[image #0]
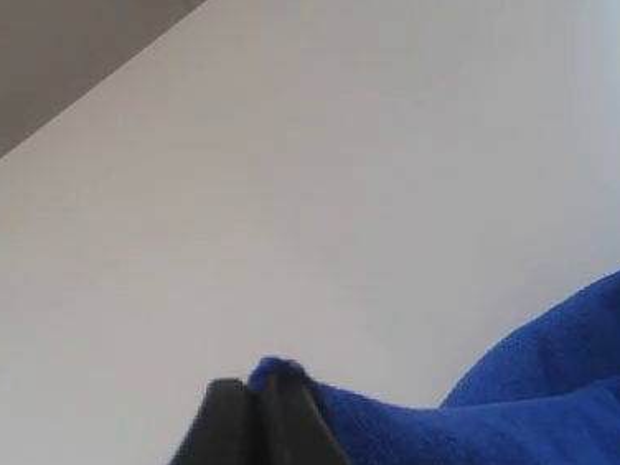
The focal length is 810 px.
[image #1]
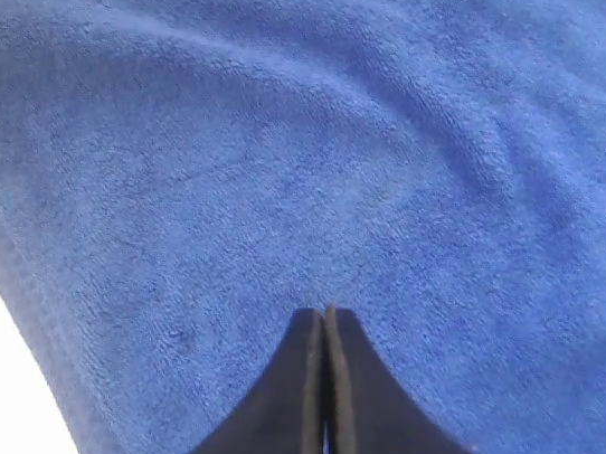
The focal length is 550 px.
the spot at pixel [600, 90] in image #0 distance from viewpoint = 43.4 cm
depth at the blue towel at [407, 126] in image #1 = 20.0 cm
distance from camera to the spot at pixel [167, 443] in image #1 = 18.4 cm
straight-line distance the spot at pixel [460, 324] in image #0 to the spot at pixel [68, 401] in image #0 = 21.5 cm
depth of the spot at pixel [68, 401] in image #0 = 43.6 cm
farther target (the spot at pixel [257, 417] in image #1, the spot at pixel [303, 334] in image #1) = the spot at pixel [303, 334] in image #1
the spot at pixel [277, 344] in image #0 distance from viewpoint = 40.8 cm
